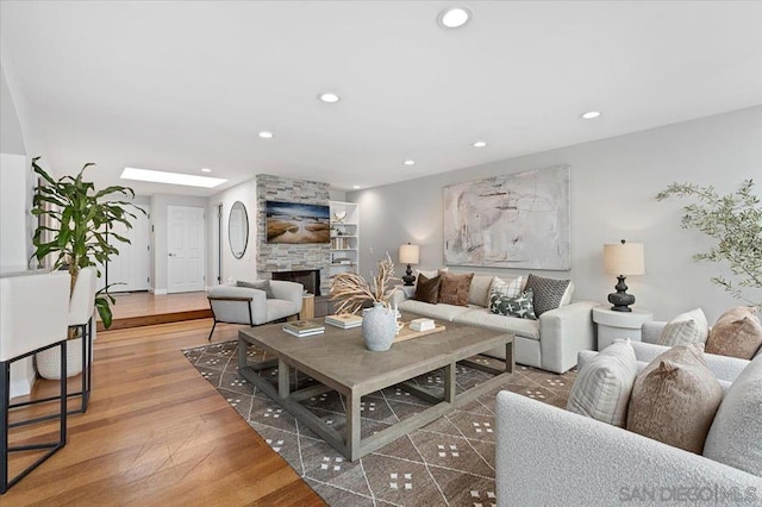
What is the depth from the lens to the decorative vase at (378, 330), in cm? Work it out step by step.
Edges: (379, 303), (379, 351)
True size across the line of sight ≈ 34.5 cm
Apparent size = 351 − 303 = 48 px
Focal length ≈ 340 px
Depth = focal length × true size ÷ apparent size = 340 × 34.5 ÷ 48 = 244.4 cm
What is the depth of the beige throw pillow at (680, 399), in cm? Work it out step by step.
Edges: (694, 345), (659, 442)
True size across the line of sight ≈ 31.7 cm
Apparent size = √((694 − 659)² + (442 − 345)²) = 103 px
Depth = focal length × true size ÷ apparent size = 340 × 31.7 ÷ 103 = 104.6 cm
